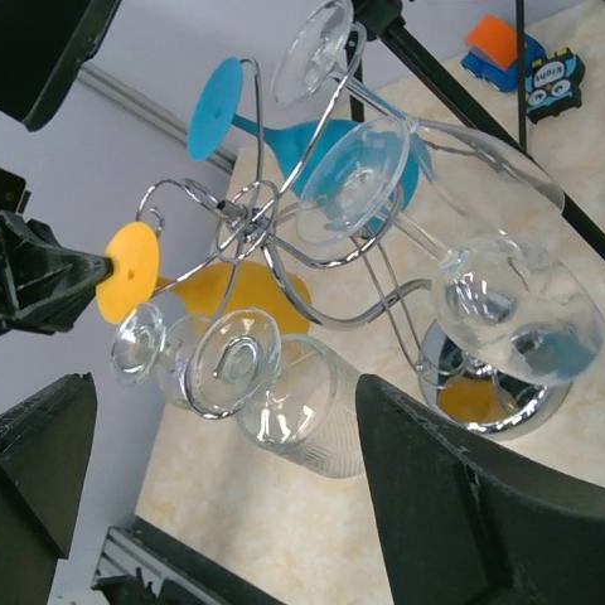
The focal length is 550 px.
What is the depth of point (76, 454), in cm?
12.9
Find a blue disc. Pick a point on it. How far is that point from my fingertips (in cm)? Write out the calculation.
Where the fingertips would meet: pixel (221, 381), depth ≈ 14.9 cm
Blue disc: pixel (218, 100), depth ≈ 38.4 cm
Ahead = object depth − fingertip depth = 38.4 − 14.9 = 23.5 cm
Right of the fingertips ≈ -0.8 cm
Down from the fingertips ≈ -16.6 cm
Total distance = √(ahead² + right² + down²) = √(23.5² + (-0.8)² + (-16.6)²) = 28.8 cm
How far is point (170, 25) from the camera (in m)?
0.792
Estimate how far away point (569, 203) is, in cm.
41.6
